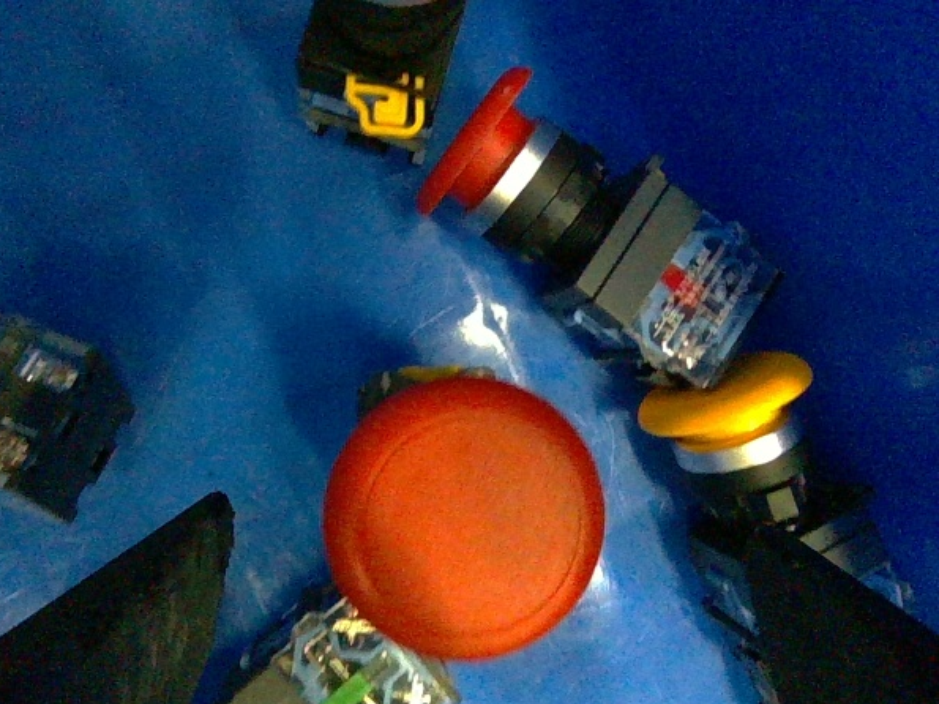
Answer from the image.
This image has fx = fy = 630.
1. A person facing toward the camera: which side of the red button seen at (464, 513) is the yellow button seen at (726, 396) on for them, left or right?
left
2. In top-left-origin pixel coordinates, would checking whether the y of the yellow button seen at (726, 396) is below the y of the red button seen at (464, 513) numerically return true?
yes
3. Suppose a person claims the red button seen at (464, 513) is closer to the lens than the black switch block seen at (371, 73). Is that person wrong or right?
right
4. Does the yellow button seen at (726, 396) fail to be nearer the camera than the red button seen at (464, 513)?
yes
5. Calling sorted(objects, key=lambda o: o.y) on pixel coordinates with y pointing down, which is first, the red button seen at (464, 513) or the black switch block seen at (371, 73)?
the black switch block
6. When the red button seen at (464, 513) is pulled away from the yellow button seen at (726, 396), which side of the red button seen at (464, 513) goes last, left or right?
right
